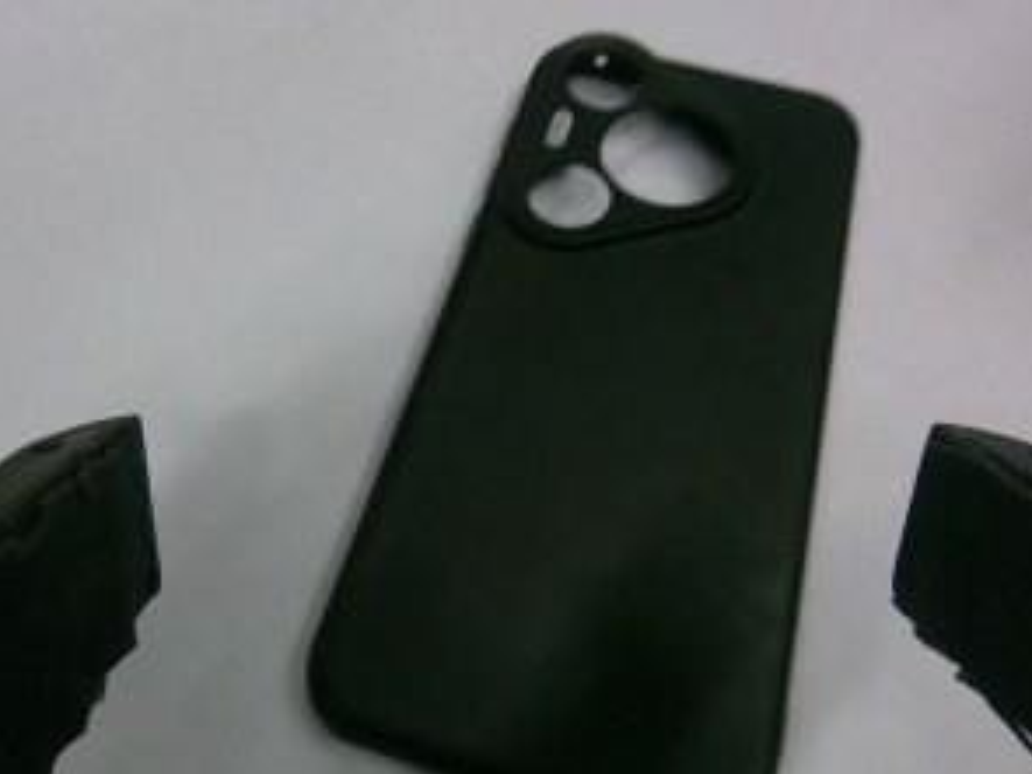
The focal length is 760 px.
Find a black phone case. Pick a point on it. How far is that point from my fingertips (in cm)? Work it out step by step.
Where the fingertips would meet: at (524, 464), depth ~ 11.2 cm
Black phone case: at (554, 639), depth ~ 12.5 cm
Forward = object depth - fingertip depth = 12.5 - 11.2 = 1.3 cm
Right of the fingertips ~ 0.6 cm
Down from the fingertips ~ 3.0 cm
Distance = sqrt(forward**2 + right**2 + down**2) = sqrt(1.3**2 + 0.6**2 + 3.0**2) = 3.3 cm
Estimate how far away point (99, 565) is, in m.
0.079
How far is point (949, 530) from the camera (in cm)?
8.4
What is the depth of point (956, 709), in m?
0.130
